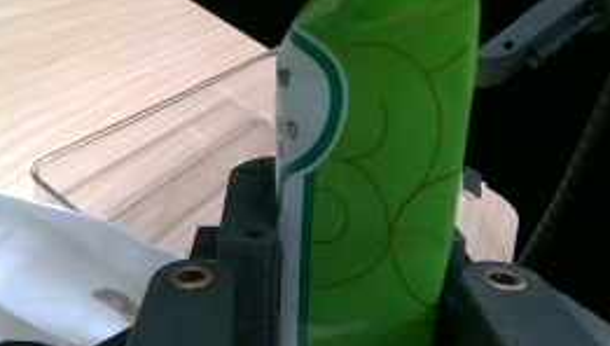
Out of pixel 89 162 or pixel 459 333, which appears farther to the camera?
pixel 89 162

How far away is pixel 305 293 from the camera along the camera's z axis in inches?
3.18

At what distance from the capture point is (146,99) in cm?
42.4

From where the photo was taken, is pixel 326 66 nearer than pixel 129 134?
Yes

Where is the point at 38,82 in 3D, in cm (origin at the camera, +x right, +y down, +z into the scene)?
(-20.5, -6.9, 38.6)

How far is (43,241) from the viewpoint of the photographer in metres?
0.199

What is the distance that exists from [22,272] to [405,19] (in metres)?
0.188

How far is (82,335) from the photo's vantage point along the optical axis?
18.3cm

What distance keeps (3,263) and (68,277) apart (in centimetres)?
2.6

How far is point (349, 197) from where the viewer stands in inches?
2.98

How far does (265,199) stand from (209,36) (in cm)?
48.9

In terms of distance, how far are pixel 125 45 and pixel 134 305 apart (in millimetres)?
335

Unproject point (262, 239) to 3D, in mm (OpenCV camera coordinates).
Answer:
(-7, 11, 81)

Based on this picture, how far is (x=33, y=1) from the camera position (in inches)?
18.24

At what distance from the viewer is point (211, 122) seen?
0.437m

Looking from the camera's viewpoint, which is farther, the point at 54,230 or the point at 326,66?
the point at 54,230

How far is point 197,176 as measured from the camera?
1.248ft

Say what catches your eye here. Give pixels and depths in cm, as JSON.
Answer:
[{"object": "packet", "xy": [372, 216], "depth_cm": 7.6}]
